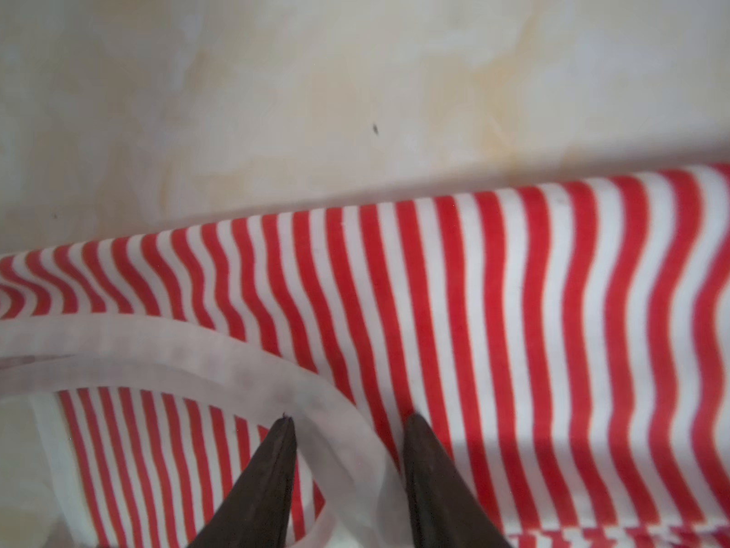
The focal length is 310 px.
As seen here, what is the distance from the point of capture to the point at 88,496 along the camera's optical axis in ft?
0.40

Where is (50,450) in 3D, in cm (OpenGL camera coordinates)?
(-13.3, -6.9, -12.2)

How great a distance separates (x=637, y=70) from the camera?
72 mm

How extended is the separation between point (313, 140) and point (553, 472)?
0.11 meters

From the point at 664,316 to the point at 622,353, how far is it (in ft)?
0.04

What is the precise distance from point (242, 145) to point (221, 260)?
32 millimetres

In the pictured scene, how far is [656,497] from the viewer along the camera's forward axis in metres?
0.09

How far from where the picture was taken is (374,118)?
0.08 metres

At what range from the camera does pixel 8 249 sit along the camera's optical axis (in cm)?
10.4

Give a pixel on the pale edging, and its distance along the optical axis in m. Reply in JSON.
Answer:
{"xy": [169, 339], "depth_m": 0.096}

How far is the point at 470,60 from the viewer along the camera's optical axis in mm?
74

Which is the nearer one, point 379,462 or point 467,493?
point 467,493

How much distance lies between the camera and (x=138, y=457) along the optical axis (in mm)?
112

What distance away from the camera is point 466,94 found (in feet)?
0.25

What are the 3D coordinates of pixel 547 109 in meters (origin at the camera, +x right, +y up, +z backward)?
(0.043, 0.037, -0.075)
